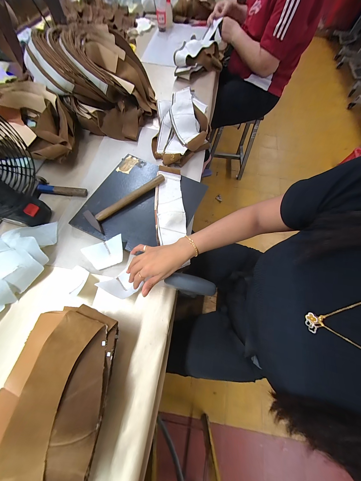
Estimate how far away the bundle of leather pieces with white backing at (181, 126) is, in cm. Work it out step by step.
Opposite edges: (181, 90), (181, 166)
Actual size ≈ 27.7 cm
Size in the image = 166 - 90 = 76 px
Focal length ≈ 170 px
Depth = focal length × actual size / size in the image = 170 × 27.7 / 76 = 62.0 cm
